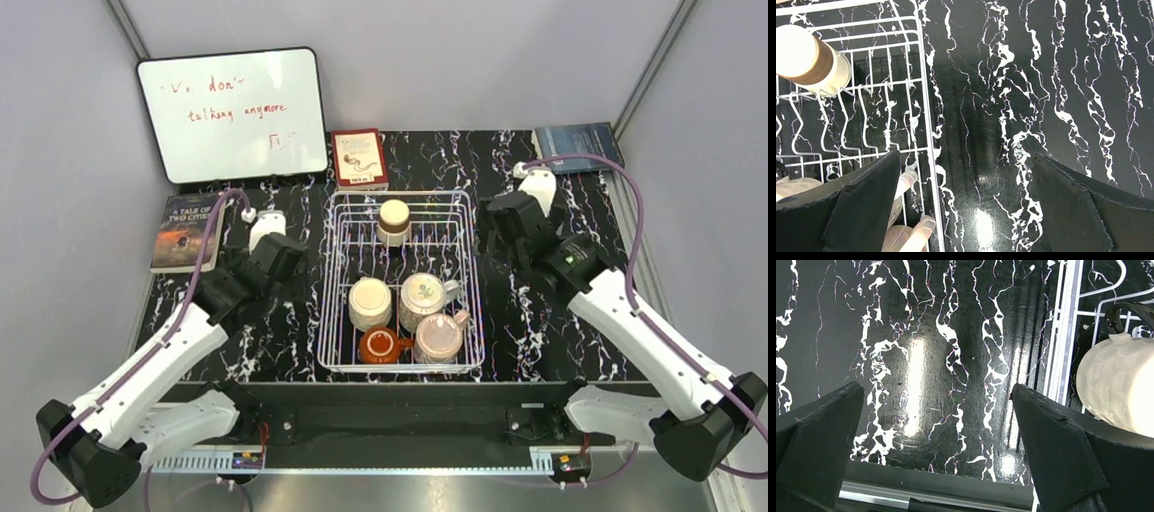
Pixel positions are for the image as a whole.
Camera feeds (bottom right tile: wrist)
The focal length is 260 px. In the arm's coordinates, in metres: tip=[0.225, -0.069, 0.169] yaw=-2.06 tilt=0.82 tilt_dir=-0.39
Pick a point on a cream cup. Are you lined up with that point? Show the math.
Cream cup: pixel (1121, 386)
Spot straight below the gripper: (953, 364)
Error right in the picture ≈ 0.133 m
Error up in the picture ≈ -0.005 m
Picture right, in the arm's axes = (cos(yaw), sin(yaw)) = (cos(-2.06), sin(-2.06)) = (-0.470, -0.883)
Picture up, in the arm's axes = (-sin(yaw), cos(yaw)) = (0.883, -0.470)
Move = error right × picture right + error up × picture up = 0.133 × (-0.470, -0.883) + (-0.005) × (0.883, -0.470) = (-0.067, -0.115) m
Goal = tip + move = (0.225, -0.069) + (-0.067, -0.115) = (0.158, -0.184) m
Length of the move = √((-0.067)² + (-0.115)²) = 0.133 m
Lined up (within 0.02 m)? 0.133 ≥ 0.02, so no
